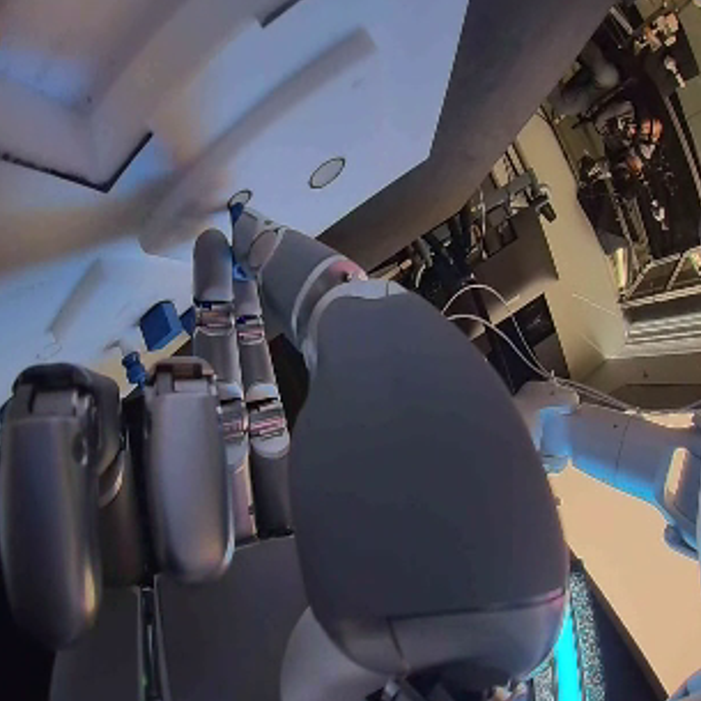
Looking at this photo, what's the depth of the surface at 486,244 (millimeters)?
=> 1412
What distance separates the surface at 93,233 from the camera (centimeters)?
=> 8.4
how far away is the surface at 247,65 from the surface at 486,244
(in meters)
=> 1.548
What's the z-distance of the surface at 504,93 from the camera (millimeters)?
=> 203
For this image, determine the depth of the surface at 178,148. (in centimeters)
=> 8.2
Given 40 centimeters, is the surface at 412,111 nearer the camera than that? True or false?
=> true
